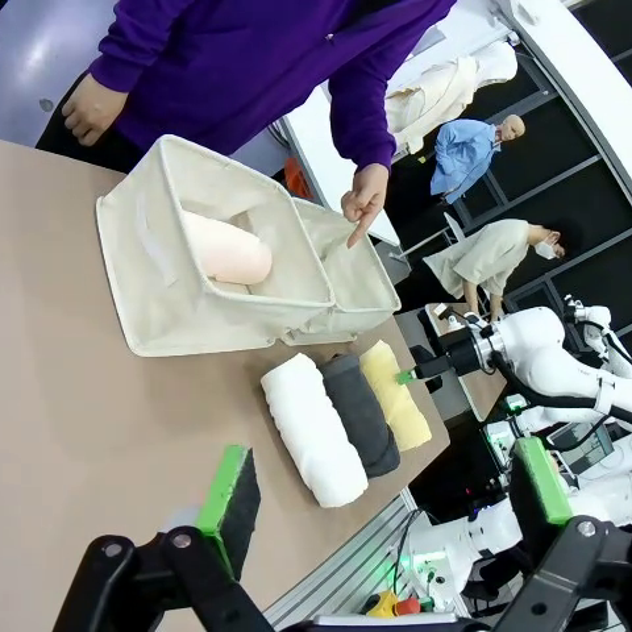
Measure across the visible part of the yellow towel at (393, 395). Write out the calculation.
Actual size ≈ 20.9 cm
Endpoints: (371, 347), (417, 445)
Apparent size = √((417 − 371)² + (445 − 347)²) = 108 px
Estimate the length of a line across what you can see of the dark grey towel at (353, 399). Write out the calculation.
Actual size ≈ 20.1 cm
Endpoints: (334, 358), (387, 472)
Apparent size = √((387 − 334)² + (472 − 358)²) = 126 px
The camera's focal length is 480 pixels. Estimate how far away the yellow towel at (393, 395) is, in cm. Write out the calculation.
Depth = focal length × actual size / apparent size = 480 × 20.9 / 108 = 92.9 cm
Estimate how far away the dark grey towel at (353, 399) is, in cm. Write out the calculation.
Depth = focal length × actual size / apparent size = 480 × 20.1 / 126 = 76.6 cm
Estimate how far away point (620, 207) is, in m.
3.871
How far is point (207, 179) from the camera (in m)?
0.596
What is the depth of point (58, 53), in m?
1.450
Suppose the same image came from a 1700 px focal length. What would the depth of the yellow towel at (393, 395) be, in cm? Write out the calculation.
Depth = focal length × actual size / apparent size = 1700 × 20.9 / 108 = 329.0 cm
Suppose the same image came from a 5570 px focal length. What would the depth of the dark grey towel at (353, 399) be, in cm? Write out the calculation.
Depth = focal length × actual size / apparent size = 5570 × 20.1 / 126 = 888.5 cm
